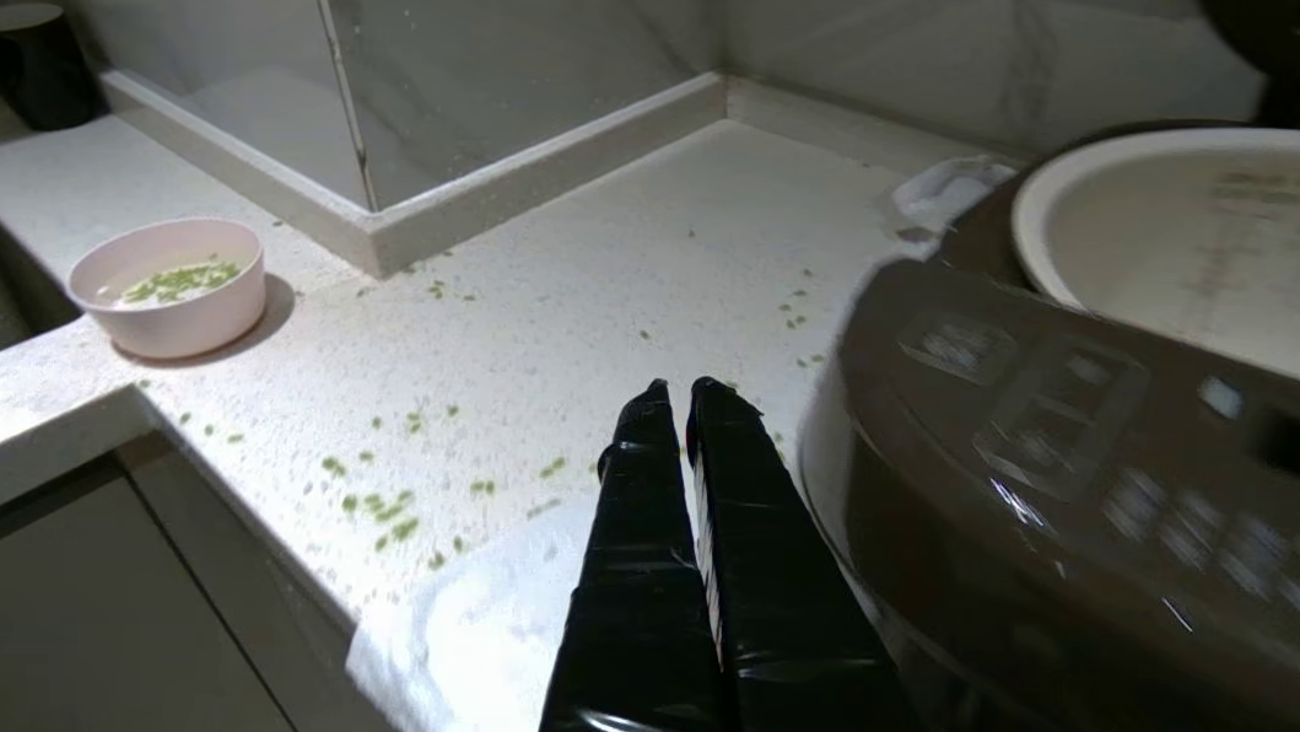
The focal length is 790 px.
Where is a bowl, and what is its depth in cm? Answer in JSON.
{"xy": [166, 283], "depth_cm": 55.9}
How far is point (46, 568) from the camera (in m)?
0.54
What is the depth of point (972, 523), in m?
0.16
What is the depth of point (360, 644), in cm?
36.6
